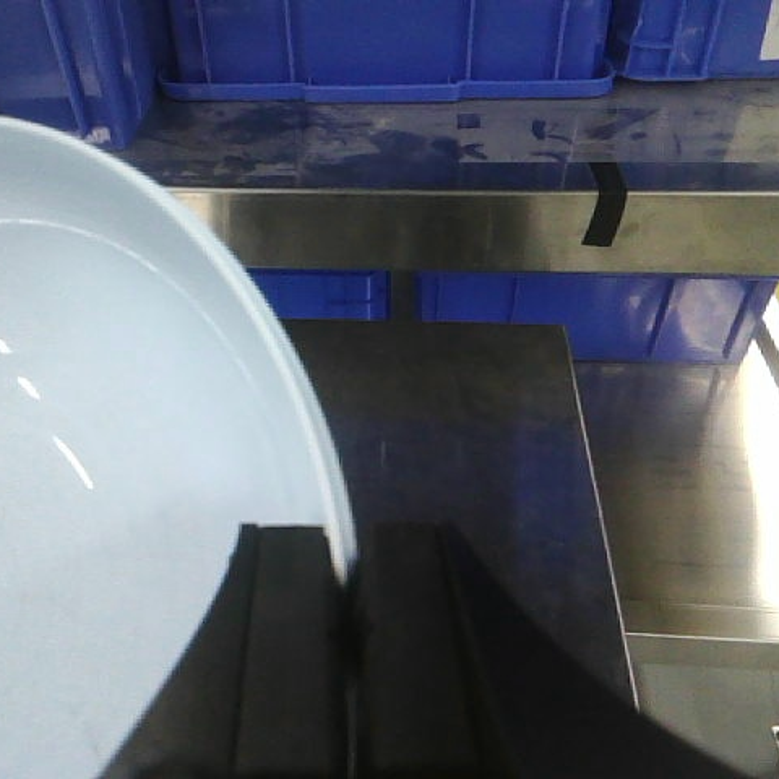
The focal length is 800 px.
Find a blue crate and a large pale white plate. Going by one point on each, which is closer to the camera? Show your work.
Blue crate: pixel (244, 49), depth ≈ 59.4 cm
Large pale white plate: pixel (68, 393), depth ≈ 17.2 cm
Comparison: 17.2 < 59.4
Closer to the camera: large pale white plate
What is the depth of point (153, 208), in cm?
13.7
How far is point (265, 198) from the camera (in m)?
0.51
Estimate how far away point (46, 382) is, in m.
0.17
